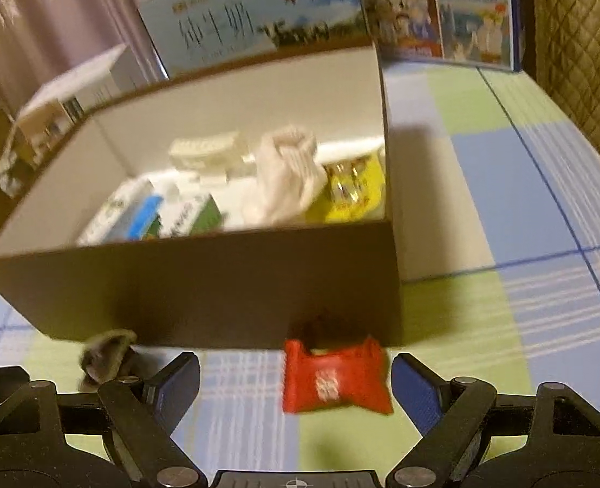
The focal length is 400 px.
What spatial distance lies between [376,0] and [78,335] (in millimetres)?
550

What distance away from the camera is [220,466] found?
22.6cm

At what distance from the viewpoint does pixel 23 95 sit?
1420 mm

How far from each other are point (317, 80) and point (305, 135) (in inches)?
2.56

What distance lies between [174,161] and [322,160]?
0.162m

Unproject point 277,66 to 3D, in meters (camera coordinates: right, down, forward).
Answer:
(-0.021, -0.174, 0.370)

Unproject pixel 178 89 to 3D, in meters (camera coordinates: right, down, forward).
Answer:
(-0.129, -0.167, 0.399)

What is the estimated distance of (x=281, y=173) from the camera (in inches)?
12.44

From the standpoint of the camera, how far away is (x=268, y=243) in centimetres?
19.2

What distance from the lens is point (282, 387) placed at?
25.5 cm

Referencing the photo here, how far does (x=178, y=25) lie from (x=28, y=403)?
19.93 inches

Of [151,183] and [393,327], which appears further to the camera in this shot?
[151,183]

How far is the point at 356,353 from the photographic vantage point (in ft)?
0.769

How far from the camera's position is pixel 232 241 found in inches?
7.66

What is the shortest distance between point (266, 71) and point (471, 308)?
28.6 cm

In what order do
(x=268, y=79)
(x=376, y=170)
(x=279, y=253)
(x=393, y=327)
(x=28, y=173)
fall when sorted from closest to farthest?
(x=279, y=253) → (x=393, y=327) → (x=376, y=170) → (x=268, y=79) → (x=28, y=173)

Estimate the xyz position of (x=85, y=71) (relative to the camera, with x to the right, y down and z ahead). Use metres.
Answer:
(-0.327, -0.268, 0.519)

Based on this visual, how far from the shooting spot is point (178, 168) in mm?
437

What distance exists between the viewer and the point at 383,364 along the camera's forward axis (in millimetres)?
240

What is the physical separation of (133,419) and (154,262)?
0.503 feet

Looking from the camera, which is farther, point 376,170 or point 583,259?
point 376,170

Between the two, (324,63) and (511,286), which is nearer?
(511,286)

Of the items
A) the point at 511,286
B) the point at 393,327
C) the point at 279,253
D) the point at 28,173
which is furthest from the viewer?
the point at 28,173
